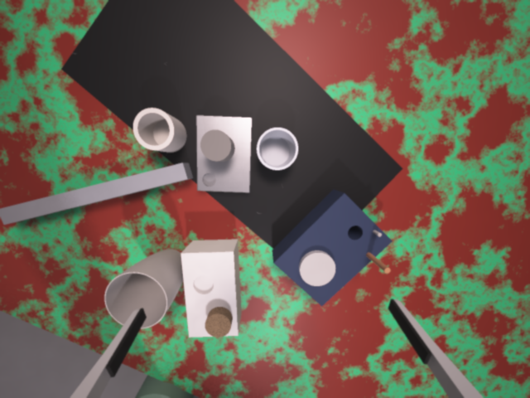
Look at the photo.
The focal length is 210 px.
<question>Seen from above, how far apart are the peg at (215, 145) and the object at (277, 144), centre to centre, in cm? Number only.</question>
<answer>7.1</answer>
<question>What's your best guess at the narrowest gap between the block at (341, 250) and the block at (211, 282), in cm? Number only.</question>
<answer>4.8</answer>
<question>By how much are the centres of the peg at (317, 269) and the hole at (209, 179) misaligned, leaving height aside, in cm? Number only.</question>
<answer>17.5</answer>
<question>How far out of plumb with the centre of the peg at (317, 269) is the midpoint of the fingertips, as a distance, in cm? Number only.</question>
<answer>9.0</answer>
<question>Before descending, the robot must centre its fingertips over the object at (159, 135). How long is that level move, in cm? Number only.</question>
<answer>16.2</answer>
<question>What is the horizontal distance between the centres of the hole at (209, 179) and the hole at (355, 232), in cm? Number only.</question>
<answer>19.5</answer>
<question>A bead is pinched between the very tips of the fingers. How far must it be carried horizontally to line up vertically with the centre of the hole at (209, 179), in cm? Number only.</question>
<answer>8.6</answer>
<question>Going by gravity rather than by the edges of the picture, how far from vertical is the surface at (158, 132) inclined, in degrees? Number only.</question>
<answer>89</answer>
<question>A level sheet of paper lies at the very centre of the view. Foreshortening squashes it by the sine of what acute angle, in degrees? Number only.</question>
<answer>81</answer>
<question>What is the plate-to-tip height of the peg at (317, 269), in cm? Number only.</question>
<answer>0.7</answer>
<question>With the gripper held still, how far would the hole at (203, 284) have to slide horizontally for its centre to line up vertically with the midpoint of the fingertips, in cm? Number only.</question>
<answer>11.5</answer>
